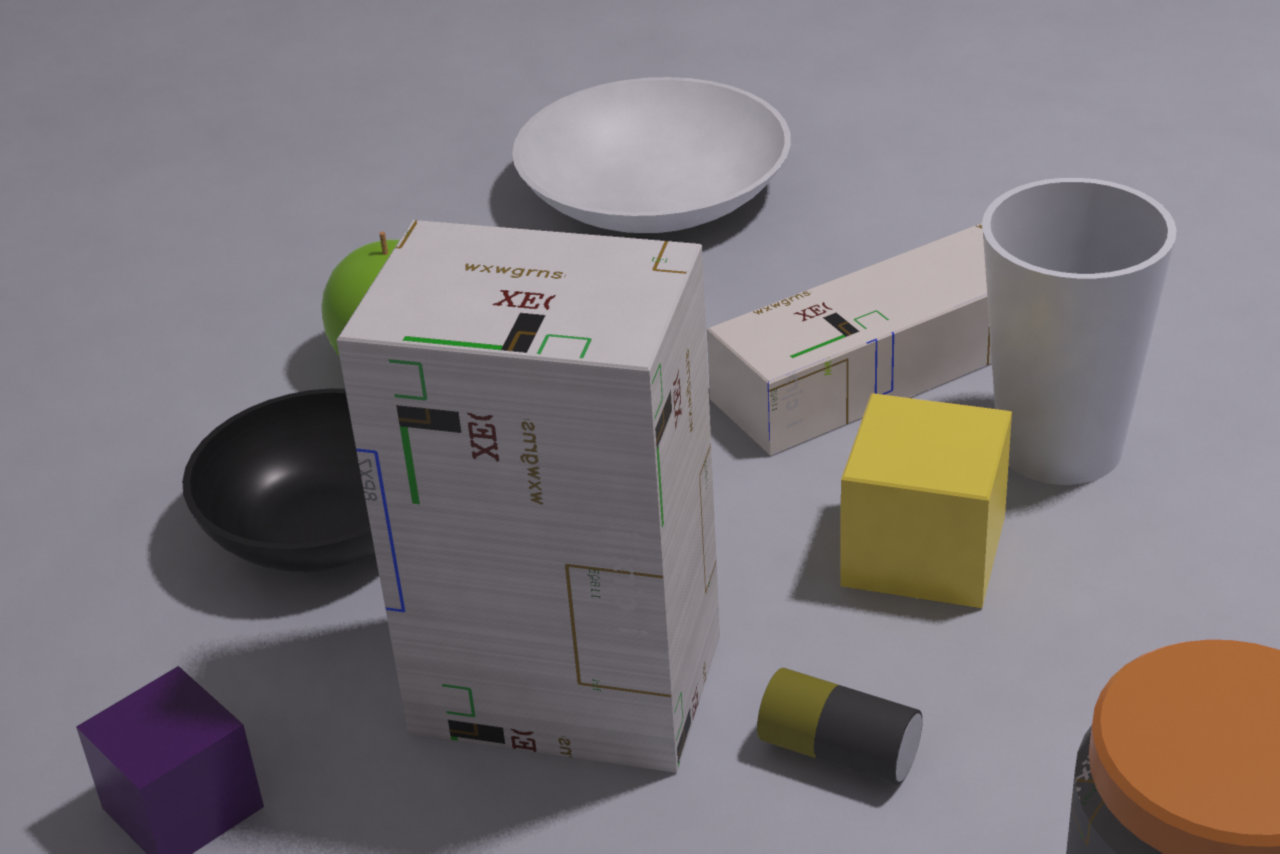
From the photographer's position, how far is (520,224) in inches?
38.41

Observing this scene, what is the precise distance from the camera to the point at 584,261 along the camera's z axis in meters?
0.631

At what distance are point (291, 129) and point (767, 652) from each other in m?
0.471

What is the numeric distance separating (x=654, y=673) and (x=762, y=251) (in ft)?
1.091

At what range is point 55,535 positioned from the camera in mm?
807

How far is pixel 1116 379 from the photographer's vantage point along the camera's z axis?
2.499 feet

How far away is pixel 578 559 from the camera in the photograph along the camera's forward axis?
2.086 ft

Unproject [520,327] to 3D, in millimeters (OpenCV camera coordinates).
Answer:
(-36, -30, 604)

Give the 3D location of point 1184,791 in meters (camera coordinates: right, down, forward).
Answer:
(0.136, 0.091, 0.506)

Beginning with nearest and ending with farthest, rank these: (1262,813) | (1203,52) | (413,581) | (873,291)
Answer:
(1262,813) < (413,581) < (873,291) < (1203,52)

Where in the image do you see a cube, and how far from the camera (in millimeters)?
(924, 499), 718 millimeters

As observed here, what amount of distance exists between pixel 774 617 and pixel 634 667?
0.329ft

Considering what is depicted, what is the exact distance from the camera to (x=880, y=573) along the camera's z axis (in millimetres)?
745

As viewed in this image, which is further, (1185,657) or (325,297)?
(325,297)

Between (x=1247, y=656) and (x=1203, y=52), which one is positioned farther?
(x=1203, y=52)

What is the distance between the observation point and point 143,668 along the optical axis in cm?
74.3

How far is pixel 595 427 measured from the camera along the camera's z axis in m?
0.601

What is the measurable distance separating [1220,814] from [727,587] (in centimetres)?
28.5

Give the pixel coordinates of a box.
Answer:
[540, 486]
